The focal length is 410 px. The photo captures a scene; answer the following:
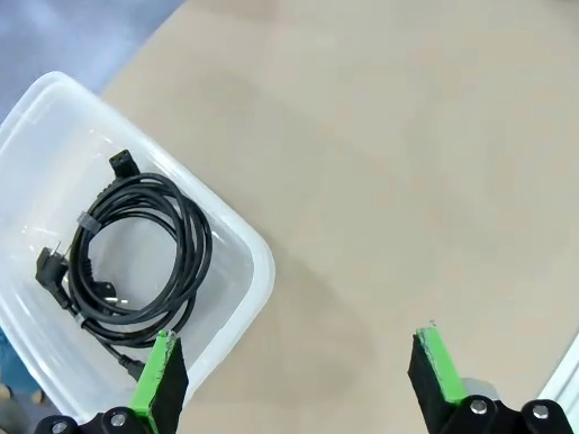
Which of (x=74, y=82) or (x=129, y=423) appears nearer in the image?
(x=129, y=423)

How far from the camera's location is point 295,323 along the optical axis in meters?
0.365

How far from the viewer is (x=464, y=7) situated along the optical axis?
1.358 ft

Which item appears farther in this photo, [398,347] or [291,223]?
[291,223]

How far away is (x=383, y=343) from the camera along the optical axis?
346 millimetres

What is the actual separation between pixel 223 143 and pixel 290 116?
3.00 inches

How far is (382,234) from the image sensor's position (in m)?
0.370

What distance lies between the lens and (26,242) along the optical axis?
415mm

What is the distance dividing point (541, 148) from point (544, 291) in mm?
146

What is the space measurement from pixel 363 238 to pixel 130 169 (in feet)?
0.769

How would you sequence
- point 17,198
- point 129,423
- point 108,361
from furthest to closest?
point 17,198 > point 108,361 > point 129,423

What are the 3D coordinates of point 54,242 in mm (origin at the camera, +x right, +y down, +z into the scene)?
(-274, 27, 421)

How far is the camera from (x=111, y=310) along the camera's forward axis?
0.340m

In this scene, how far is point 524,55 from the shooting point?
1.269ft

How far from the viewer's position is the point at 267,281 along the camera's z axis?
27.1 cm

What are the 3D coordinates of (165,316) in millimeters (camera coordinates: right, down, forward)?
(-110, 87, 343)

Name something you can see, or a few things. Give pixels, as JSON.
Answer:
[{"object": "clear plastic bin", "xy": [256, 265]}]

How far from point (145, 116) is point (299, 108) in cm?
18.3
